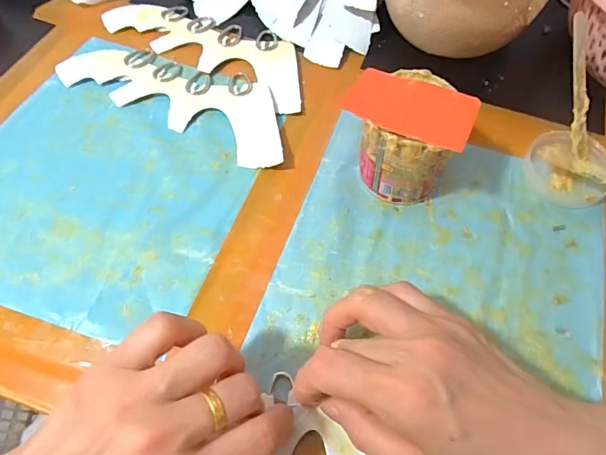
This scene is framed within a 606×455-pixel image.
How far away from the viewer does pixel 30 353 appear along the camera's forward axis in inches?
10.94

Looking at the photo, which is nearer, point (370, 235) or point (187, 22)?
point (370, 235)

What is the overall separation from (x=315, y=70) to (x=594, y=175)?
246 mm

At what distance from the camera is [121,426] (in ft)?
0.584

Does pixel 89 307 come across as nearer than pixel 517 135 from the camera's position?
Yes

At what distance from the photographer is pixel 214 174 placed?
0.338 metres

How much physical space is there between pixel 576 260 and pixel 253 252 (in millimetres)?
233

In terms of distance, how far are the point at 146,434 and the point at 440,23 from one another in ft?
1.174

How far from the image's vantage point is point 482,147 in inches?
13.39

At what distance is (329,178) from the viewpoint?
33.0 cm

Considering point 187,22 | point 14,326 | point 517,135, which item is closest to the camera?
point 14,326

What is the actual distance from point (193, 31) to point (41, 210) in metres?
0.219

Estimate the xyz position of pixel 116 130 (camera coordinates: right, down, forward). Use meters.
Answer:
(-0.155, -0.082, 0.364)

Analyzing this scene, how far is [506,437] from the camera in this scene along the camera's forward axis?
0.170m

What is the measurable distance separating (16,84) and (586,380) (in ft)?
1.655

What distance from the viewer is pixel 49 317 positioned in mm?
287

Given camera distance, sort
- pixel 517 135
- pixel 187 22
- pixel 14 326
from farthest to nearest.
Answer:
pixel 187 22
pixel 517 135
pixel 14 326

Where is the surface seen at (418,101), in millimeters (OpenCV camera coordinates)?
(75, -82, 266)

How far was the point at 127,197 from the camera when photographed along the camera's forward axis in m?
0.330

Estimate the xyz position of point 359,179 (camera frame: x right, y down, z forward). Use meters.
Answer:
(0.045, -0.038, 0.328)

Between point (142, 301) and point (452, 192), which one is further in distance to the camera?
point (452, 192)

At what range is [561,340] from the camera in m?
0.259

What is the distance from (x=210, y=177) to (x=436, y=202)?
0.178m
